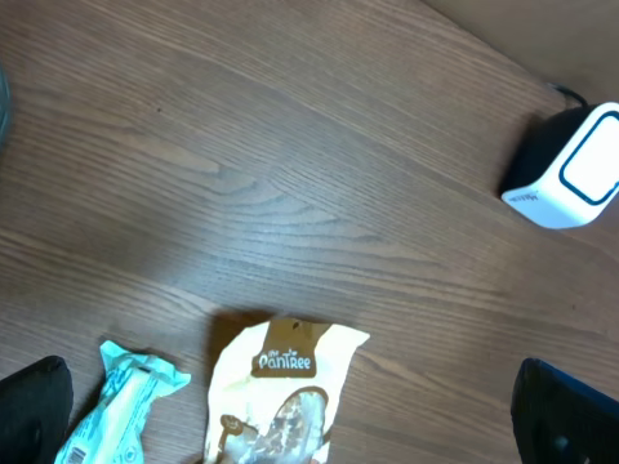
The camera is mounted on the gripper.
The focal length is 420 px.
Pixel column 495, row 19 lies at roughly 454 mm from the camera.
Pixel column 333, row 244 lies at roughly 437 mm from the camera.
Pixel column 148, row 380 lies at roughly 347 mm from the camera.
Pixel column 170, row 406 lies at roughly 386 mm from the camera.
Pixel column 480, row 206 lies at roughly 499 mm from the camera.
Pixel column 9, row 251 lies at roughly 335 mm from the camera.
